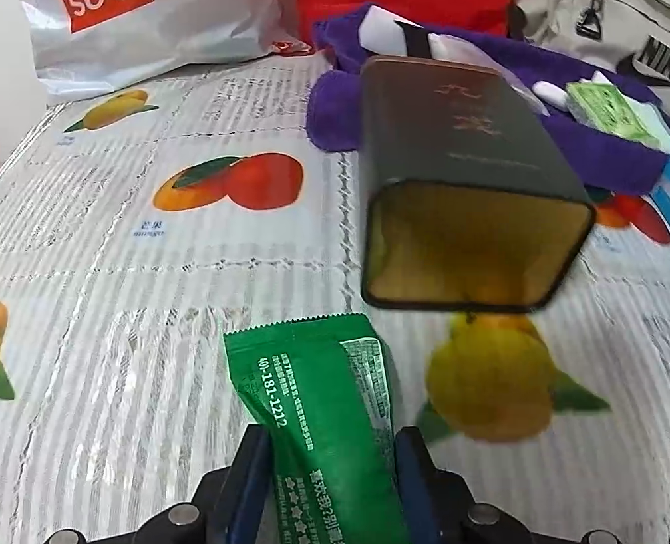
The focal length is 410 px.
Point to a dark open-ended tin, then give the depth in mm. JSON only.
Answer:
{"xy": [464, 183], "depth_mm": 116}

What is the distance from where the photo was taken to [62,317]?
156 mm

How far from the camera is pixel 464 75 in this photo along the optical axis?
0.581 feet

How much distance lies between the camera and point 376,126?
142mm

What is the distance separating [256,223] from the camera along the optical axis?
193 mm

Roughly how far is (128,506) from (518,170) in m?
0.168

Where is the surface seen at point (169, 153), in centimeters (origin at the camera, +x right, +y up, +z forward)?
(-10.5, 7.9, 24.2)

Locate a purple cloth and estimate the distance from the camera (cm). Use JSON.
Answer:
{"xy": [592, 137], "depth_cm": 21.4}

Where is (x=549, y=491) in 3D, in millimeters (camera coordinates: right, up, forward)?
(73, -71, 109)

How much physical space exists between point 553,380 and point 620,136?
0.619 feet

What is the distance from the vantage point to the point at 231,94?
30.3 cm

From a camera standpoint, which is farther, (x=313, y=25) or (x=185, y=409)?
(x=313, y=25)

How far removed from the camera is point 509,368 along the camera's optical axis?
143 mm

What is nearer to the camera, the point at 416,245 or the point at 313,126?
the point at 416,245

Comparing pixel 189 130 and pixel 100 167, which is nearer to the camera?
pixel 100 167

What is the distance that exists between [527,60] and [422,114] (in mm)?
321

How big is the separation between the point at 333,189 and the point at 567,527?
0.185 m

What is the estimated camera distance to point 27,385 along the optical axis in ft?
0.431

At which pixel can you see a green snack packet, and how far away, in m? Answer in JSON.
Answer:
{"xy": [338, 490], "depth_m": 0.104}

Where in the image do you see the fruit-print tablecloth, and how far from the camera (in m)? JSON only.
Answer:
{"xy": [72, 284], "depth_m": 0.169}

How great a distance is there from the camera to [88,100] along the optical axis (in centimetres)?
32.6
